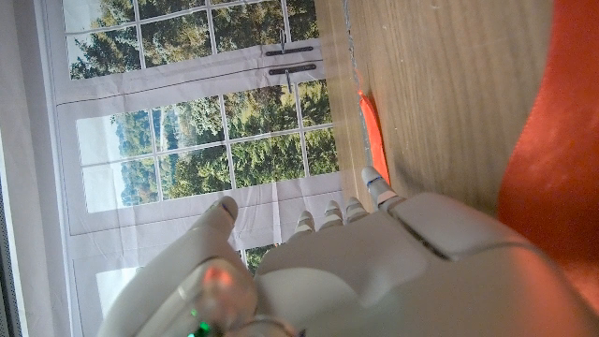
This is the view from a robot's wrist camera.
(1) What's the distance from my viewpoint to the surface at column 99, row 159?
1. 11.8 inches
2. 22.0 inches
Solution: 2
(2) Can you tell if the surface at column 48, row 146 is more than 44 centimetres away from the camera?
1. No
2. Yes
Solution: 2
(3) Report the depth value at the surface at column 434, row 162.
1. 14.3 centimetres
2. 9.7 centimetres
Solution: 1
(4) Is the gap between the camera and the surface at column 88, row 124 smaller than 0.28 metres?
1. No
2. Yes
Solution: 1
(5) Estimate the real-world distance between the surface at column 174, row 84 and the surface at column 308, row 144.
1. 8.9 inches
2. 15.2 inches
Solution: 2
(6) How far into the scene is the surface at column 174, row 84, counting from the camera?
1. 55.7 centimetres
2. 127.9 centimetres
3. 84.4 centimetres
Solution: 1
